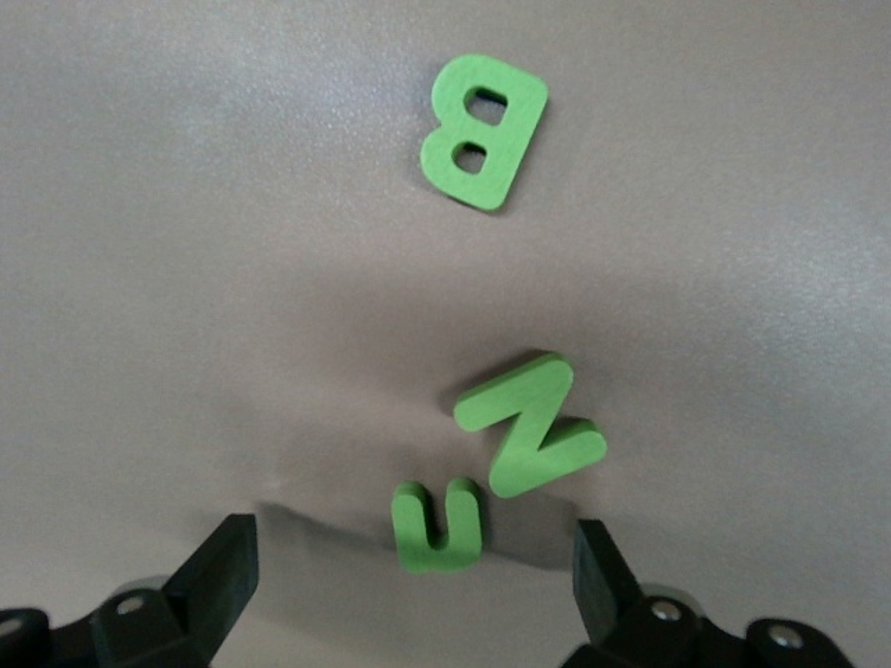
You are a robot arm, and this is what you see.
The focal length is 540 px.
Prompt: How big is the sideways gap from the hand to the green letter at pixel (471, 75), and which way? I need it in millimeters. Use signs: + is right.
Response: 15

